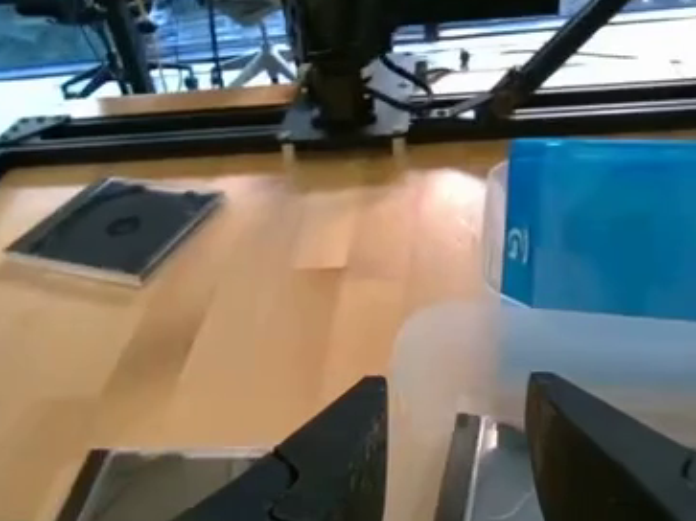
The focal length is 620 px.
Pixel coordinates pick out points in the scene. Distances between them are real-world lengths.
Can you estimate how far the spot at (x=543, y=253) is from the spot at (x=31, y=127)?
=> 62.8 centimetres
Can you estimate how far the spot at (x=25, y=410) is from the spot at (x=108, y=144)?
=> 35.1 centimetres
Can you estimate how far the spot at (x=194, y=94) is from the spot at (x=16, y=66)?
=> 341.7 centimetres
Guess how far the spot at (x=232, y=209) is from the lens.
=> 55.4 centimetres
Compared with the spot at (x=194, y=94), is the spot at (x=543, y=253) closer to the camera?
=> yes
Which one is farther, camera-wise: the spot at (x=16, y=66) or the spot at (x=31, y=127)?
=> the spot at (x=16, y=66)
